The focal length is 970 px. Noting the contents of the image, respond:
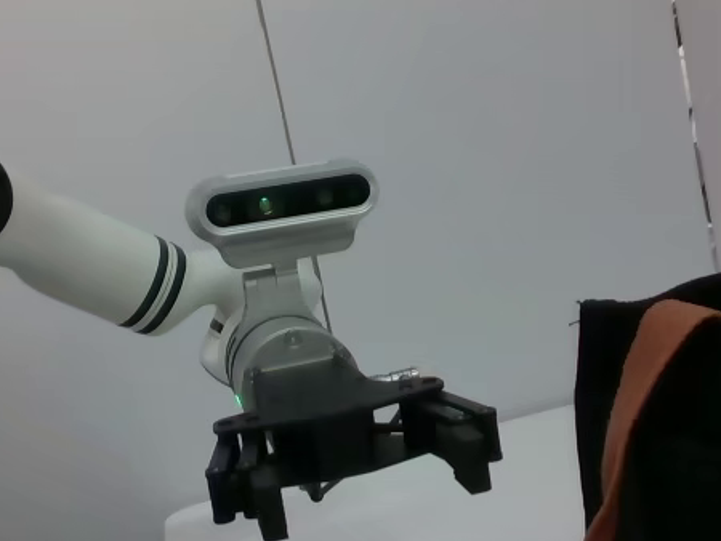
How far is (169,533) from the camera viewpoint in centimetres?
81.6

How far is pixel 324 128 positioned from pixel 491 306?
23.7 cm

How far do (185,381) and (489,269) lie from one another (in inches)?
12.25

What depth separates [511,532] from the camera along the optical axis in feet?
2.213

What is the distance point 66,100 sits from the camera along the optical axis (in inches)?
33.86

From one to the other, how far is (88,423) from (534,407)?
429 mm

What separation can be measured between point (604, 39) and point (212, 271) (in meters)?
0.531

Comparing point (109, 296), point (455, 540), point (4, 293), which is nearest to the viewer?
point (109, 296)

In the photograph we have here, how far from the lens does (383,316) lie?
930 millimetres

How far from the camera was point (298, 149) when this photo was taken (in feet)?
2.962

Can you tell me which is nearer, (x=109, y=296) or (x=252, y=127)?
(x=109, y=296)

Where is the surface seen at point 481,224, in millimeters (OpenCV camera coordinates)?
(117, -44, 943)

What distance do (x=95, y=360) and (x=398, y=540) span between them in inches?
13.17

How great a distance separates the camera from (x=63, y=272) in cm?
54.2

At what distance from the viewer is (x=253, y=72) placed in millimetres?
891

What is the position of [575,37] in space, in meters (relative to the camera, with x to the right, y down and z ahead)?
(0.207, -0.224, 0.949)

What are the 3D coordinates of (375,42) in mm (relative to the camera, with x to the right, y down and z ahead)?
(14, -212, 910)

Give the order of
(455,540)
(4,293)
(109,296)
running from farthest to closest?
1. (4,293)
2. (455,540)
3. (109,296)

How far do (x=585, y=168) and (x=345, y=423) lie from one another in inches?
23.52

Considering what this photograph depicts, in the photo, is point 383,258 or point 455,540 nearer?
point 455,540

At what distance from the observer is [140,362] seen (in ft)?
2.872

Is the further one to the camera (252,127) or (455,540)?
(252,127)

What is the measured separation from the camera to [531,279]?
0.957 metres
